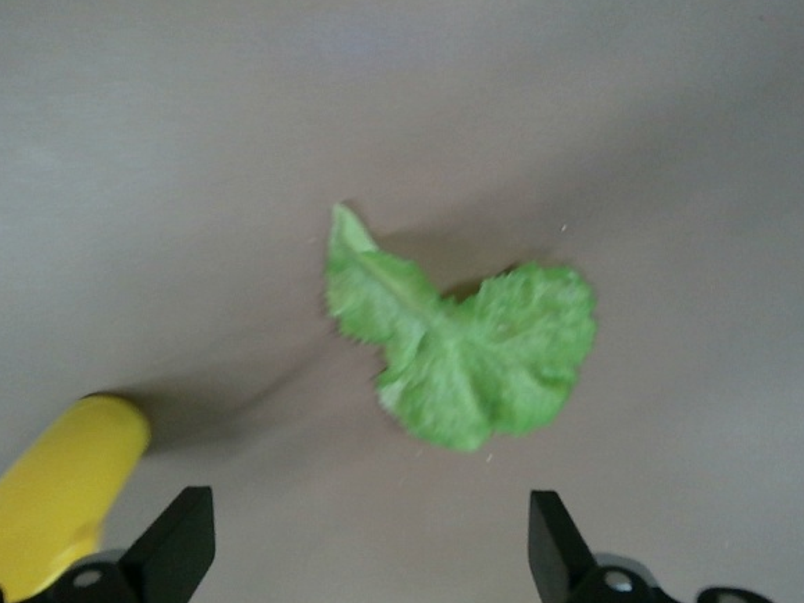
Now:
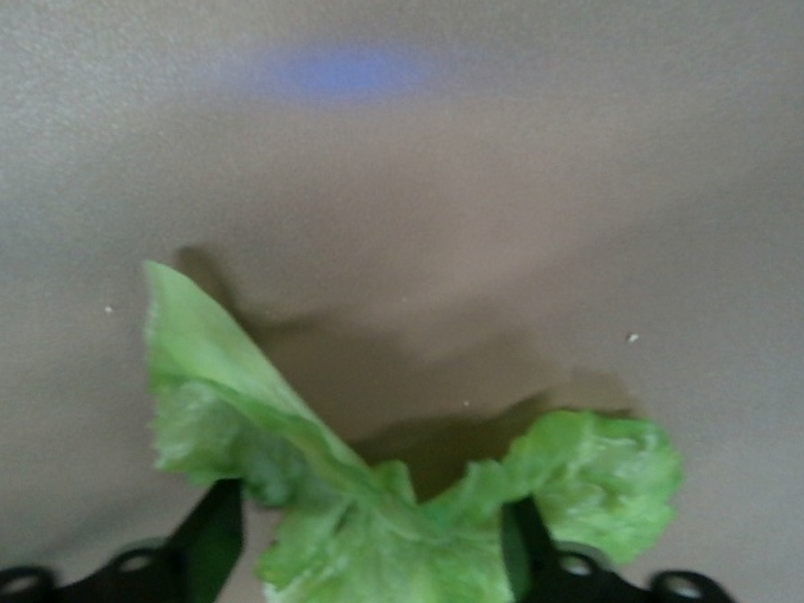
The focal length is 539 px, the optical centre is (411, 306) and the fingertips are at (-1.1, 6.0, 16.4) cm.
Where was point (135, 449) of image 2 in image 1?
[316, 319]
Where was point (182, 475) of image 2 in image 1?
[339, 329]
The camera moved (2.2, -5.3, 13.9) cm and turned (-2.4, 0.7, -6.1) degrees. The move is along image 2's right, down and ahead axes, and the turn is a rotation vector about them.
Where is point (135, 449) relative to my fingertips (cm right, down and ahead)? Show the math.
Match in image 1: (316, 319)
Lens distortion: small
With the camera's turn undone = (316, 319) rotated by (2.4, -0.7, 6.1) degrees = (310, 286)
Shift in x = 310 − 135 = 175 px
Pixels from centre = 310 − 411 = -101 px
Depth = (focal length × move right − pixels from centre × move ahead) / shift = (539 × 2.2 − (-101) × 13.9) / 175 = (1185.8 − (-1403.9)) / 175 = 2589.7 / 175 = 14.8 cm
Right of the camera = (x − centre x) × depth / focal length = (135 − 411) × 14.8 / 539 = -7.6 cm
Down from the camera = (y − centre y) × depth / focal length = (449 − 306) × 14.8 / 539 = 3.9 cm
From the fingertips = (right, down, depth) − fingertips = (-7.6, 3.9, 14.8) − (-1.1, 6.0, 16.4) = (-6.5, -2.1, -1.6) cm
Would the fingertips close on that exact spot? no
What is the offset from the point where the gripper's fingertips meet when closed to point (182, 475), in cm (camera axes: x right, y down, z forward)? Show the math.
Match in image 1: (339, 329)
Lens distortion: small
With the camera's turn undone = (339, 329) rotated by (2.4, -0.7, 6.1) degrees = (332, 298)
Shift in y = 298 − 475 = -177 px
Pixels from centre = 298 − 306 = -8 px
Depth = (focal length × move down − pixels from centre × move ahead) / shift = (539 × (-5.3) − (-8) × 13.9) / (-177) = (-2856.7 − (-111.2)) / (-177) = -2745.5 / (-177) = 15.5 cm
Right of the camera = (x − centre x) × depth / focal length = (182 − 411) × 15.5 / 539 = -6.6 cm
Down from the camera = (y − centre y) × depth / focal length = (475 − 306) × 15.5 / 539 = 4.9 cm
From the fingertips = (right, down, depth) − fingertips = (-6.6, 4.9, 15.5) − (-1.1, 6.0, 16.4) = (-5.5, -1.1, -0.9) cm
Would the fingertips close on that exact spot? no
